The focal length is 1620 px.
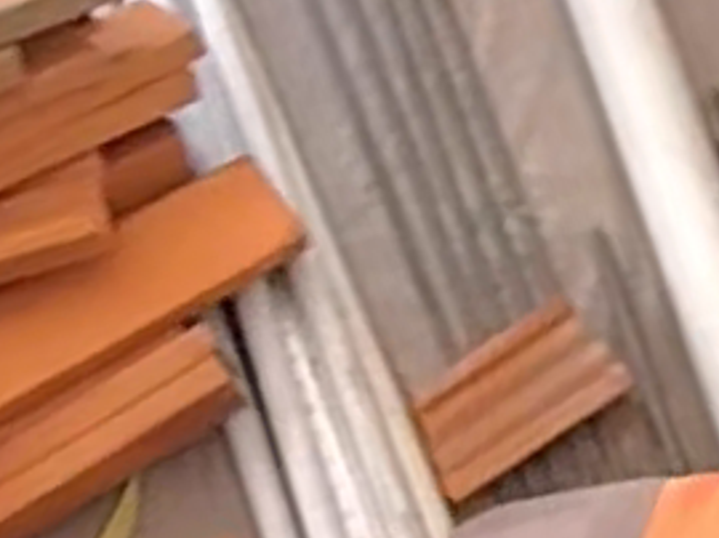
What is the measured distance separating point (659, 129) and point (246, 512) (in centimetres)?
32.9

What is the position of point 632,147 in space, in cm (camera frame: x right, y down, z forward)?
(15.8, -7.0, 95.1)

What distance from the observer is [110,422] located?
82.8 centimetres

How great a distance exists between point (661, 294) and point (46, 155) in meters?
0.35

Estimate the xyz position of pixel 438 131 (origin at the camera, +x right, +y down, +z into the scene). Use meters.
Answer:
(0.046, -0.081, 0.962)

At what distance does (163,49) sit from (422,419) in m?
0.24

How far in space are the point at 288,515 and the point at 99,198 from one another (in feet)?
0.64

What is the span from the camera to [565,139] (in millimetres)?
958

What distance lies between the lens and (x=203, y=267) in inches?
33.05

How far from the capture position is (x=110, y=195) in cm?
84.0

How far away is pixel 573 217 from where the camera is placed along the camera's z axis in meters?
0.94

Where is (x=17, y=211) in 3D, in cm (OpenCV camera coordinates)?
(-17.5, -2.9, 81.8)

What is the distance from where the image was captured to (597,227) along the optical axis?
0.93m

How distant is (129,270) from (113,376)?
5.6cm

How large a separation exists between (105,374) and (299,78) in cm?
23.9

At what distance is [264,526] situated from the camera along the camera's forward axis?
2.810ft

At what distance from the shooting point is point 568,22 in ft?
3.19

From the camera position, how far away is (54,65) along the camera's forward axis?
31.04 inches
